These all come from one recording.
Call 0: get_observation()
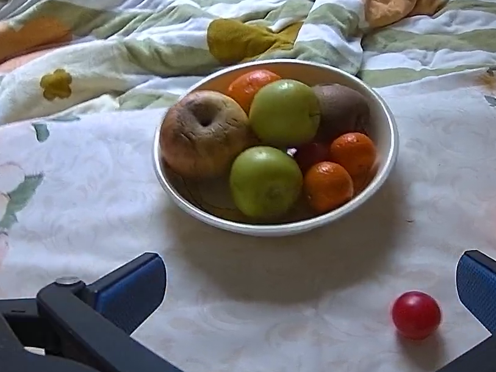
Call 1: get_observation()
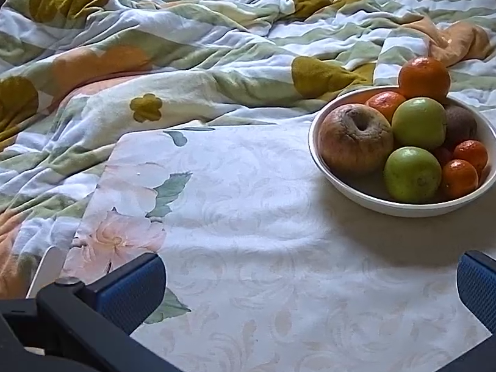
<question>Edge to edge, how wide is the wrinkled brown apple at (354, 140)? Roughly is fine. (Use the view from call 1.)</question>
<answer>73 mm</answer>
